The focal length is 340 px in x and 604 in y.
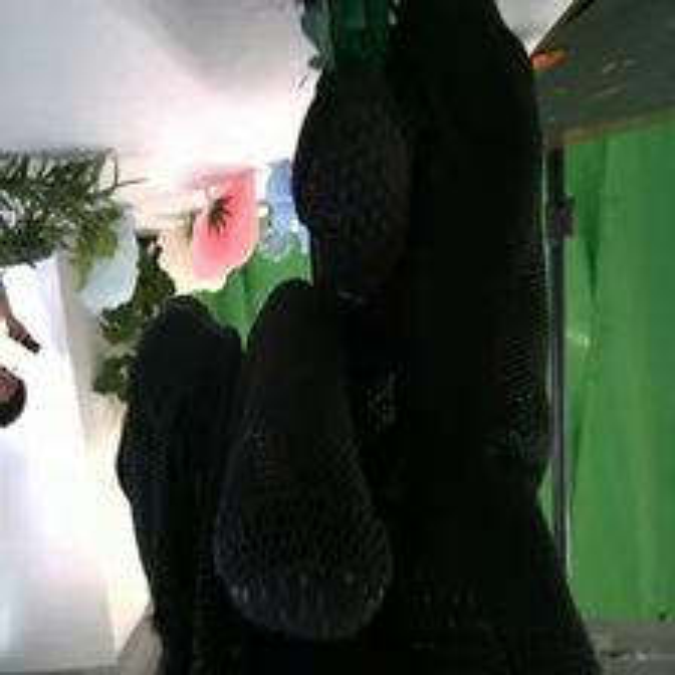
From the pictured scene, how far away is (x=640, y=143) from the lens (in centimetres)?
115.2

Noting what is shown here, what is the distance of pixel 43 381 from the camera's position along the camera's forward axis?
2429 mm

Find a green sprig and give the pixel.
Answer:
(354,31)

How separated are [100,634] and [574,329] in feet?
10.821

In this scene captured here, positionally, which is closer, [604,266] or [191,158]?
[191,158]

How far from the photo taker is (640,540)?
4.409 ft

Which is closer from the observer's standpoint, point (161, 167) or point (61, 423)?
point (161, 167)

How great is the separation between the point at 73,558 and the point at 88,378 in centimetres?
77.8

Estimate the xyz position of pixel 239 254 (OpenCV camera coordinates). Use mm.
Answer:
(-65, -29, 219)

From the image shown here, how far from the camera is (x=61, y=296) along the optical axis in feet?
7.818

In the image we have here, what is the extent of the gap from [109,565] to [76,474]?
473 millimetres

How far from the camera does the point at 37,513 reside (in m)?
2.505

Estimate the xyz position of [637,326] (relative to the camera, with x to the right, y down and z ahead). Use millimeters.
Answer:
(1092, -17, 1242)

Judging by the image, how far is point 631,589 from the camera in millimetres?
1375

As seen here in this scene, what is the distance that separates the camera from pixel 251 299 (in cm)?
142.8

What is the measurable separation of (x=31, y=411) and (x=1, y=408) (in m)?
0.799

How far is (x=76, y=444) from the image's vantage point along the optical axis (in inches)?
97.35

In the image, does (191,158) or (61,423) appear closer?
(191,158)
